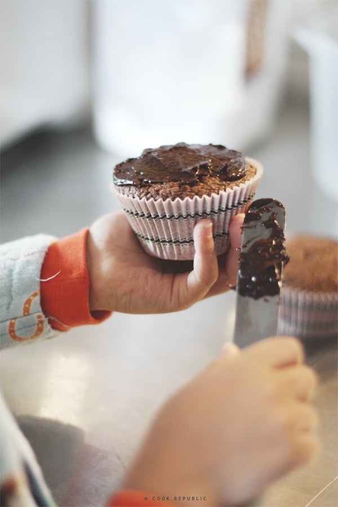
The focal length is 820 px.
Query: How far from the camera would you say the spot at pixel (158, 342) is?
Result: 44.2 cm
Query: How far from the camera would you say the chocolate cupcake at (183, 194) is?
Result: 38.1 cm
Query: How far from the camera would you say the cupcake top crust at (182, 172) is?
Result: 38.5 cm
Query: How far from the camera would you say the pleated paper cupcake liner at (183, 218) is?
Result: 39.0 cm
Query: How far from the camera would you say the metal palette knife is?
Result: 32.5 cm
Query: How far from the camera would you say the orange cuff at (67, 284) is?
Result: 41.3 cm
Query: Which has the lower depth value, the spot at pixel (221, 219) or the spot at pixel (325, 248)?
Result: the spot at pixel (221, 219)
